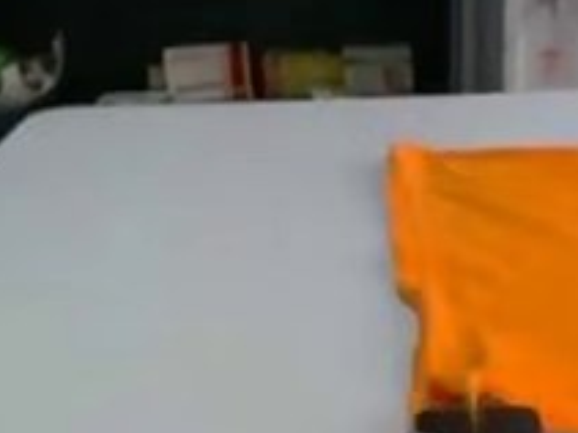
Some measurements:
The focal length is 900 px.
- Which one is more distant from the lens: pixel (283,248) or pixel (453,67)?
- Pixel (453,67)
- Which one is more distant from the lens: pixel (105,234) or pixel (231,1)?
- Pixel (231,1)
- Which one is more distant from the lens: pixel (332,174) or pixel (527,256)?
- Pixel (332,174)
- Say the depth of pixel (362,426).
- Roughly 35.5 centimeters
- What is the Euclidean distance between pixel (527,256) and pixel (332,174)?
- Roughly 16.8 centimeters
